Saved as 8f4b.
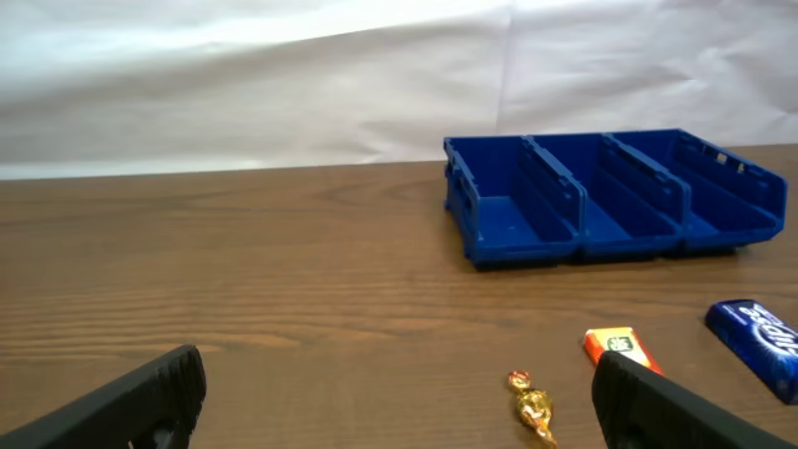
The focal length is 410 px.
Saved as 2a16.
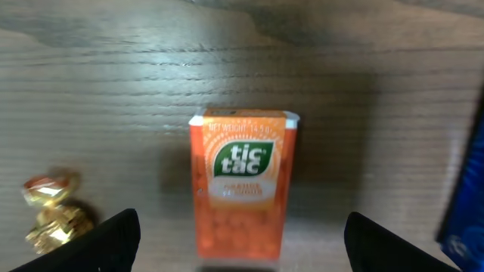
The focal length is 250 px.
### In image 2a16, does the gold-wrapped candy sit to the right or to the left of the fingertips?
left

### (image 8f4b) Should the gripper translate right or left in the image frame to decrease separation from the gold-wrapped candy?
right

